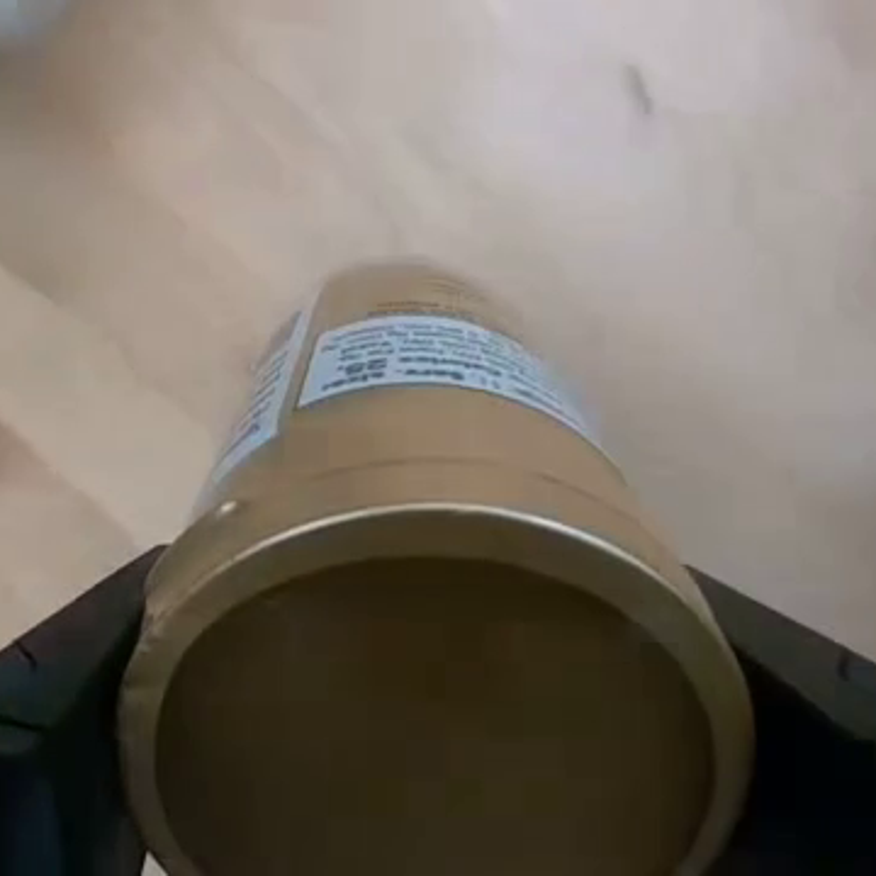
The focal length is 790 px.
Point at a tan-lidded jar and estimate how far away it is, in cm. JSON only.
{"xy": [434, 682], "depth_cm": 7.1}
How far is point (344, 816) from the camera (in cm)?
7.6
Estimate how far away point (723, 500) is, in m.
0.222
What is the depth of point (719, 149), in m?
0.209
